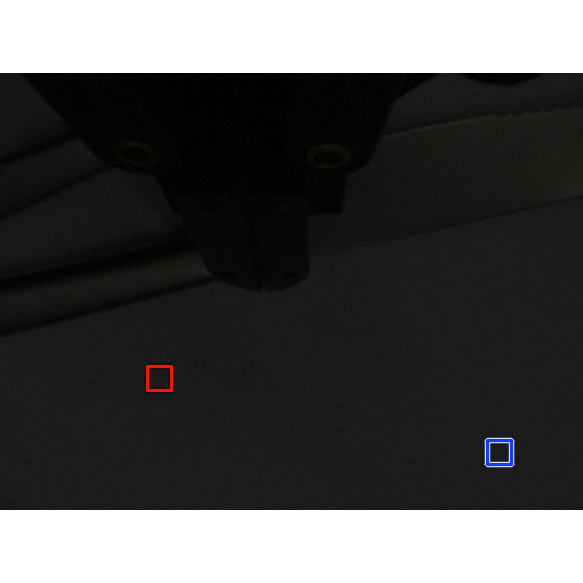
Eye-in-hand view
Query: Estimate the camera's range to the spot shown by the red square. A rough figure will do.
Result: about 13 cm
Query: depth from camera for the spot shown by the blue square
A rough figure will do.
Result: about 14 cm
